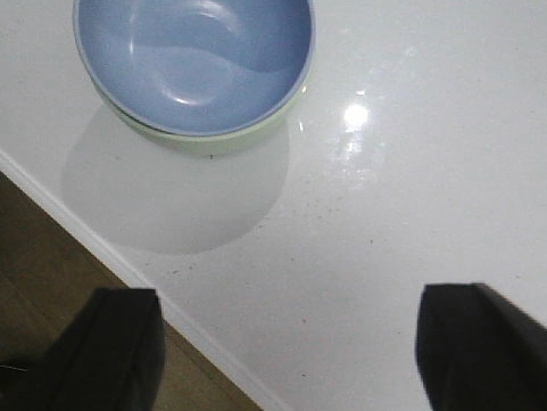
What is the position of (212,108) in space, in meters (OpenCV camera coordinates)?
(-0.040, -0.062, 0.358)

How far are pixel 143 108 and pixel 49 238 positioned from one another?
80.6 centimetres

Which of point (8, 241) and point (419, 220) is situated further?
point (8, 241)

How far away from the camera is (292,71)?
33.7 cm

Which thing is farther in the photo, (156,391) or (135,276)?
(135,276)

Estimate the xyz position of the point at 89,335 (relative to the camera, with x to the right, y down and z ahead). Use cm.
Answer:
(-3.1, 2.2, 9.6)

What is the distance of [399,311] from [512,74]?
194 mm

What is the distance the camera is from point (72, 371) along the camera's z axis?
0.09m

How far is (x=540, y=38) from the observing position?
40.9cm

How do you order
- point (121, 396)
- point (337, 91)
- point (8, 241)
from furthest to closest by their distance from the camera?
point (8, 241) > point (337, 91) > point (121, 396)

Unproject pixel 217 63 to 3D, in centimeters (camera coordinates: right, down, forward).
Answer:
(-3.7, -9.4, 36.6)

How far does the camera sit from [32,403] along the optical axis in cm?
8.2

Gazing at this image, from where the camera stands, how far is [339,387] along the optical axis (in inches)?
12.25

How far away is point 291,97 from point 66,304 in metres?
0.83

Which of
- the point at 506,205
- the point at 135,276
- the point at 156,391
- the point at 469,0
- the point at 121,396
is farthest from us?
the point at 469,0

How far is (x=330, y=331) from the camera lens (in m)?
0.32

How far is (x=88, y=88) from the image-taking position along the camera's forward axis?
381 mm

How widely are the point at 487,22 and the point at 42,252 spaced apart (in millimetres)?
893

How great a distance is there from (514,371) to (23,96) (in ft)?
1.20

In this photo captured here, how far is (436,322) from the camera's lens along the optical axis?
0.10 meters

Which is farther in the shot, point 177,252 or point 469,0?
point 469,0

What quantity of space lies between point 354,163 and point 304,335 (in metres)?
0.12

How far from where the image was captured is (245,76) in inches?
14.32
